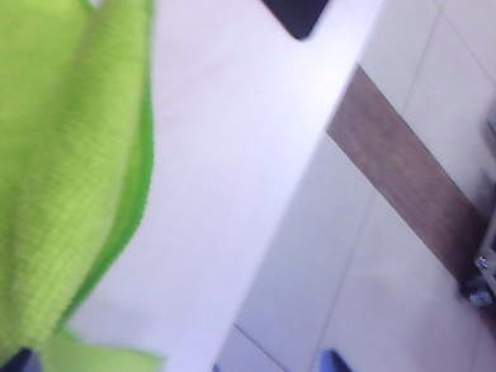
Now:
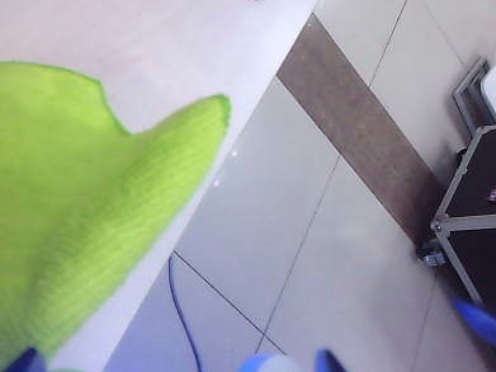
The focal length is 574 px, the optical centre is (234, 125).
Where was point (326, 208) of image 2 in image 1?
[363, 247]
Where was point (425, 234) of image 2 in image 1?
[469, 271]
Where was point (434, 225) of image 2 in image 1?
[479, 262]
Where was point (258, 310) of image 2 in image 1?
[296, 361]
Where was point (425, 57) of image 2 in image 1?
[458, 83]
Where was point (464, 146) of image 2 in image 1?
out of view
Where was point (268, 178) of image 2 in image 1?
[300, 217]
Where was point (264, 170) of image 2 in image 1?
[296, 209]
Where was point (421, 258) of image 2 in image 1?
[467, 297]
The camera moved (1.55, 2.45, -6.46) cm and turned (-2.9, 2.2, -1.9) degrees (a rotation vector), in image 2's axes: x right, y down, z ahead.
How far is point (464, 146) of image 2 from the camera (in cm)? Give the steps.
Same point in image 1: out of view, so can't triangulate
Depth ≈ 245.3 cm
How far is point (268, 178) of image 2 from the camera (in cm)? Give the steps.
Same point in image 1: (300, 217)
Lens distortion: small
Without the rotation = (300, 217) rotated by (2.9, -2.2, 1.9) degrees = (275, 189)
Parallax in y = 189 − 178 = 11 px
Pixels from centre = 189 − 125 = 64 px
Depth = (focal length × move down − pixels from centre × move ahead) ÷ parallax = (574 × 2.45 − 64 × (-6.46)) ÷ 11 = (1406.3 − (-413.44)) ÷ 11 = 1819.74 ÷ 11 = 165.4 cm
